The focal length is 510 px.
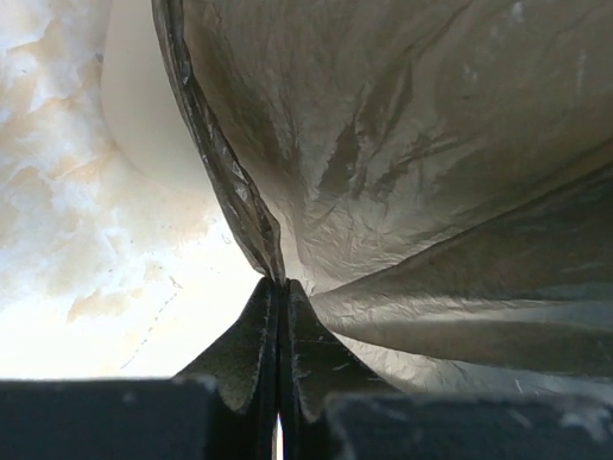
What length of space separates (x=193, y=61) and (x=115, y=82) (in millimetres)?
126

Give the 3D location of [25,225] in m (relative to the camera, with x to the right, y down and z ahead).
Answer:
(-0.133, -0.002, 0.236)

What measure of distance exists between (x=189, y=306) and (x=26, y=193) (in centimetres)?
10.5

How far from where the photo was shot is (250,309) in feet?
0.378

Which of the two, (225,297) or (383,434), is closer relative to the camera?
(383,434)

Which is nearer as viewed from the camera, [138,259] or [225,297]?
[138,259]

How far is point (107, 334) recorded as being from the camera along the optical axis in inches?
10.42

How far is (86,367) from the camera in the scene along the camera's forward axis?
0.851ft

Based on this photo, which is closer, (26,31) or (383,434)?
(383,434)

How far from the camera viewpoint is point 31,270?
0.785ft

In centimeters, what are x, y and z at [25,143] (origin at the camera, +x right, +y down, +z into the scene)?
(-13.2, -4.1, 23.2)

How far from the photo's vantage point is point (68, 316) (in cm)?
25.2

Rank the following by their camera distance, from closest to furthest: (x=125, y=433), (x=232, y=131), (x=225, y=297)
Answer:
(x=125, y=433), (x=232, y=131), (x=225, y=297)

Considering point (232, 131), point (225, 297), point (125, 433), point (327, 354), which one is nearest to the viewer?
point (125, 433)

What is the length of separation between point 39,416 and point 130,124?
9.20 inches

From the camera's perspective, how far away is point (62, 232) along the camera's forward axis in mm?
246

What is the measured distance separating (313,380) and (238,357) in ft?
0.054

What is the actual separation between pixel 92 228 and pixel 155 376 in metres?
0.090

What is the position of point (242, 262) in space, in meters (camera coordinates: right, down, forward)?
(-0.039, 0.019, 0.310)

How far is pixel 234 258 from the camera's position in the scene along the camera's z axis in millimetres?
306

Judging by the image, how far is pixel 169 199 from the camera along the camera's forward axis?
0.911 ft

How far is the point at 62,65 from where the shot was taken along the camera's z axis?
0.239m
